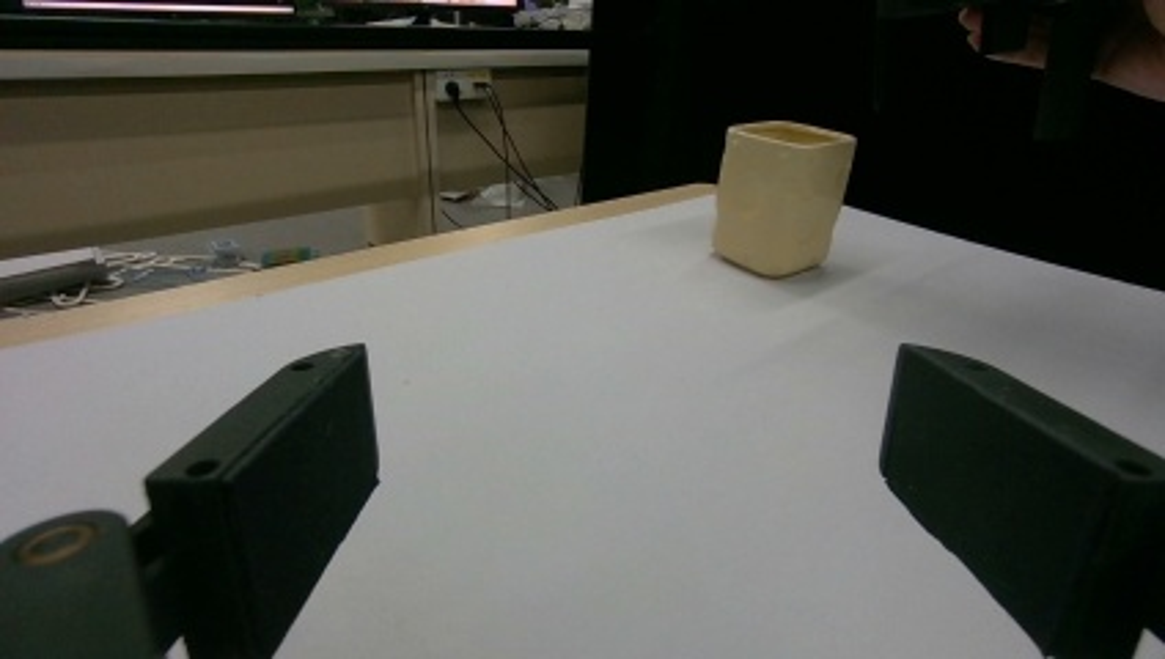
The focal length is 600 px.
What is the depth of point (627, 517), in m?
0.258
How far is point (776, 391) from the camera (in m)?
0.353
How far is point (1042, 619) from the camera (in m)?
0.073
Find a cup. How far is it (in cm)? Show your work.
Pixel: (787, 160)
Edge pixels: (718, 184), (838, 212)
Size in the image = sqrt((838 - 718)^2 + (212 - 184)^2) = 123 px
Physical size ≈ 9.9 cm
Depth = focal length * physical size / size in the image = 600 * 9.9 / 123 = 48.3 cm
